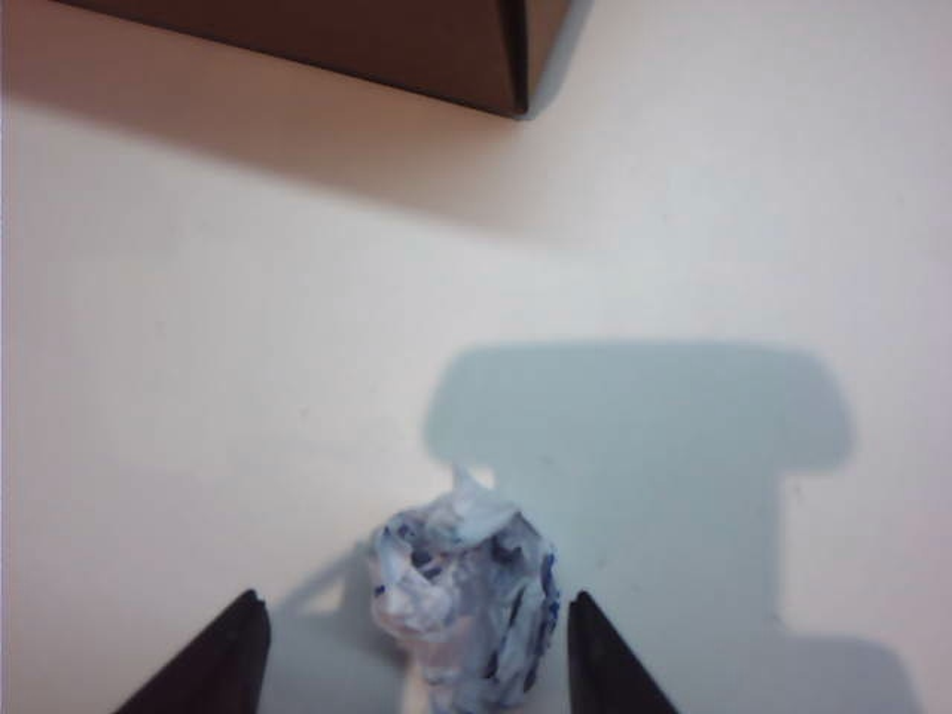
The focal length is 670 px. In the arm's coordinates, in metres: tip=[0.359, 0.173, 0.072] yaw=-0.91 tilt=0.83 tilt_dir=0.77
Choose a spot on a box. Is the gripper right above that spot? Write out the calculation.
Box: pixel (473, 52)
Going straight down, the gripper lands at: (443, 607)
Gap right in the picture ≈ 0.001 m
Gap up in the picture ≈ 0.108 m
Picture right, in the arm's axes = (cos(yaw), sin(yaw)) = (cos(-0.91), sin(-0.91)) = (0.614, -0.790)
Picture up, in the arm's axes = (-sin(yaw), cos(yaw)) = (0.790, 0.614)
Move = gap right × picture right + gap up × picture up = 0.001 × (0.614, -0.790) + 0.108 × (0.790, 0.614) = (0.086, 0.066) m
Target = tip + move = (0.359, 0.173) + (0.086, 0.066) = (0.445, 0.239) m
Length of the move = √(0.086² + 0.066²) = 0.108 m
Lined up (within 0.02 m)? 0.108 ≥ 0.02, so no
